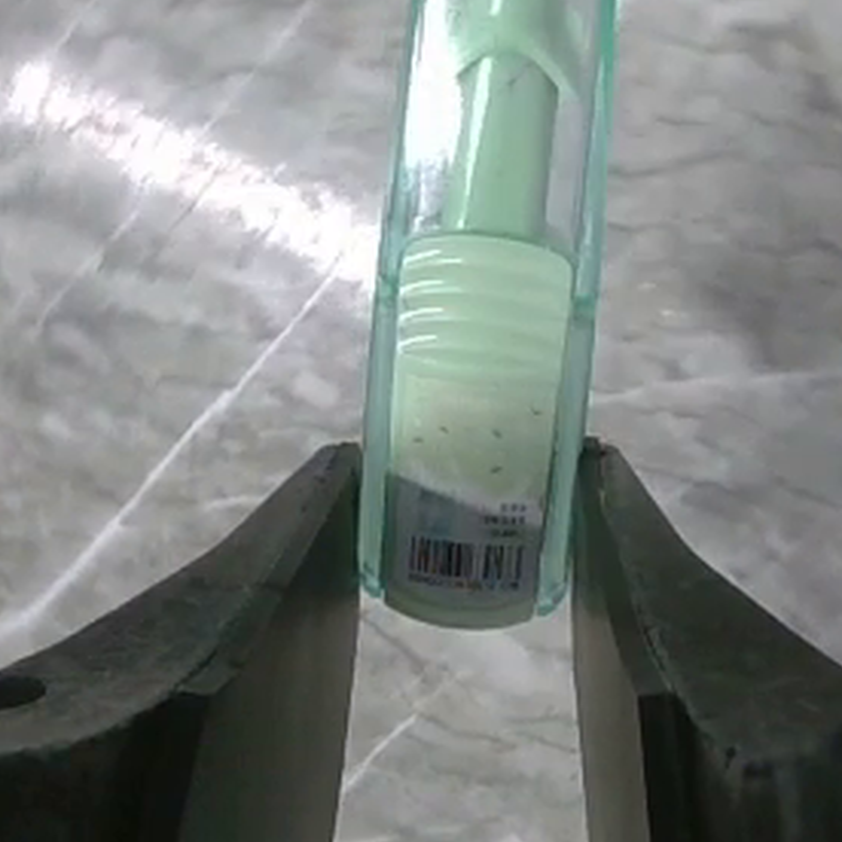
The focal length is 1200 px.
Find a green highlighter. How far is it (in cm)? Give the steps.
Position in the image: (489, 260)
Edges: (382, 240), (598, 258)
Apparent span = sqrt((598 - 382)^2 + (258 - 240)^2) = 217 px
True span ≈ 2.4 cm
Distance from the camera = focal length * true span / apparent span = 1200 * 2.4 / 217 = 13.3 cm
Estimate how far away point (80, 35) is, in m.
0.242
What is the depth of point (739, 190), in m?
0.213
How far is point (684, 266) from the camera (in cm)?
21.8
